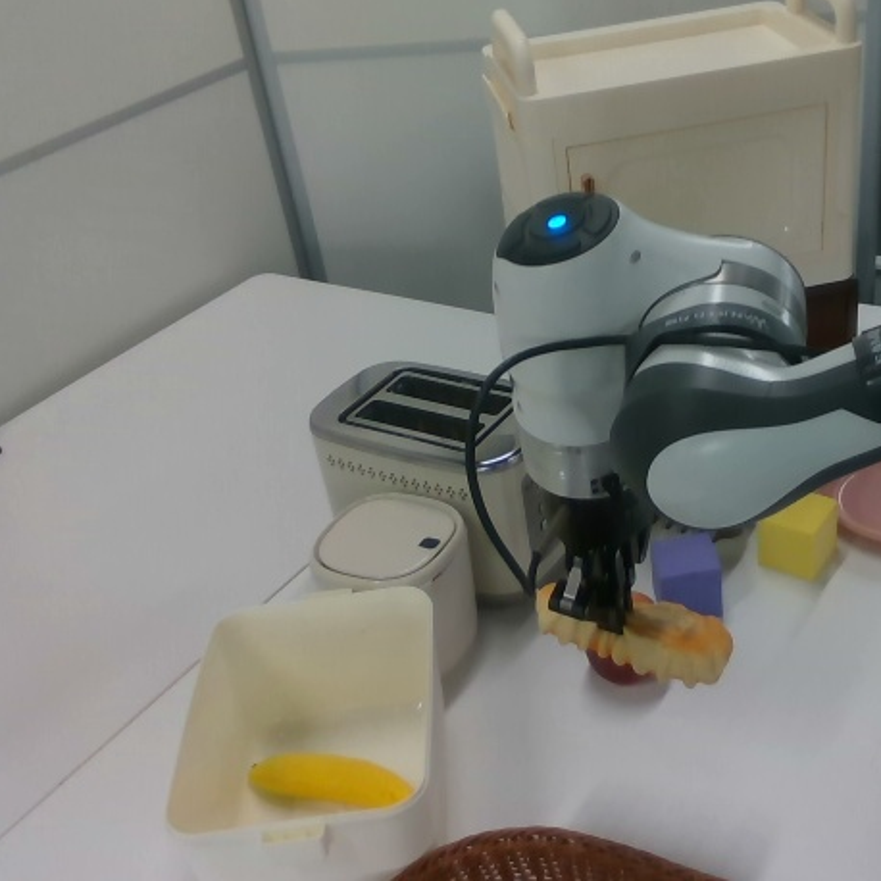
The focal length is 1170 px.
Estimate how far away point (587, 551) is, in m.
0.775
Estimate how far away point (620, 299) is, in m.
0.639
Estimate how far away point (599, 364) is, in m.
0.656
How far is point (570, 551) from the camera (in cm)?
78.2
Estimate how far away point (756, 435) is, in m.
0.567
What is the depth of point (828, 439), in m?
0.568
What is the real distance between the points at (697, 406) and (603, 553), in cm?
24.8
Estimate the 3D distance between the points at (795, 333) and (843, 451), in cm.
8.7
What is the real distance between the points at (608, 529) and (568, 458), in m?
0.077
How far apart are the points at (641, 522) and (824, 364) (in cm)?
24.3
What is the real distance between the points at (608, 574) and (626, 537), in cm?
5.5
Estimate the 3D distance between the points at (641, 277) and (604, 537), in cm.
20.1
